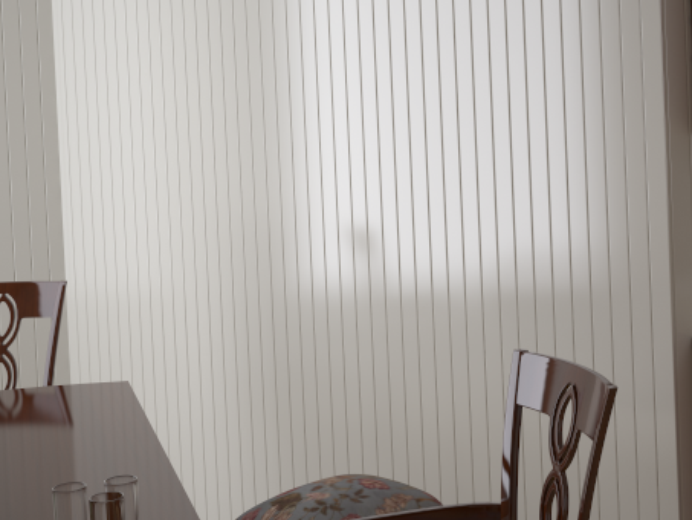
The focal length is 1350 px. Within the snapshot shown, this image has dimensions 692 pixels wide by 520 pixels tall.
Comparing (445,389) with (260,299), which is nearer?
(445,389)

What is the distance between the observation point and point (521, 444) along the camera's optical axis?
3282mm

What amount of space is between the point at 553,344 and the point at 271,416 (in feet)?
3.31

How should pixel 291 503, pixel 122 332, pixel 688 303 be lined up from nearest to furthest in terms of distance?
pixel 291 503 < pixel 688 303 < pixel 122 332

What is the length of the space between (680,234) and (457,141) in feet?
2.07

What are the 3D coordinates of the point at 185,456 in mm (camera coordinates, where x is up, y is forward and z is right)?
(-573, 4150, -467)

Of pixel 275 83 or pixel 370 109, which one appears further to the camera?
pixel 275 83

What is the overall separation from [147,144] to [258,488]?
1057 mm

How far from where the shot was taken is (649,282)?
9.76 ft

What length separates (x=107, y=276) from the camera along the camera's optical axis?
4.31 meters

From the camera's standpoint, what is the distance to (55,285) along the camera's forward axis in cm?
349

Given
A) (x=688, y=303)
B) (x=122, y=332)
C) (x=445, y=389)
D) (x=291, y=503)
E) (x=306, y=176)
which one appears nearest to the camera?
(x=291, y=503)

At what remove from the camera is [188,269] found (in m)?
4.04

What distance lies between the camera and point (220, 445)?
404 cm

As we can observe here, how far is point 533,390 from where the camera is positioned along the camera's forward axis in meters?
2.27

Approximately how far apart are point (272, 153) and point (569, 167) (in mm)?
975

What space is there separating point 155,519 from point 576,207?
134cm

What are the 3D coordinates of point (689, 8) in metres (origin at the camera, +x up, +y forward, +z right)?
(0.55, 2.88, 0.75)

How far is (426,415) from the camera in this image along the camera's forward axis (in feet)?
11.4

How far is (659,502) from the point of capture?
3040 millimetres

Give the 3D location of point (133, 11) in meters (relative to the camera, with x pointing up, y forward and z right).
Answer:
(0.75, 4.07, -0.63)

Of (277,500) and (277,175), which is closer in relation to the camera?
(277,500)

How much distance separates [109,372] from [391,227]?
4.25 ft
